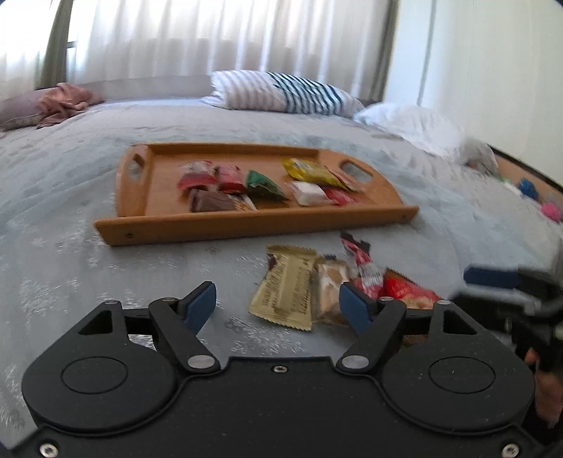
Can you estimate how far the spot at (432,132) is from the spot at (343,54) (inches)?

39.8 in

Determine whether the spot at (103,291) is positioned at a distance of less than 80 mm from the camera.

nope

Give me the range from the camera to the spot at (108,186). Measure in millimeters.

283 mm

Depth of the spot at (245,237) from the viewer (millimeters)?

244 mm

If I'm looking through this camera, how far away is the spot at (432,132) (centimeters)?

108.1 cm

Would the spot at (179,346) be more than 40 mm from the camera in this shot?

yep

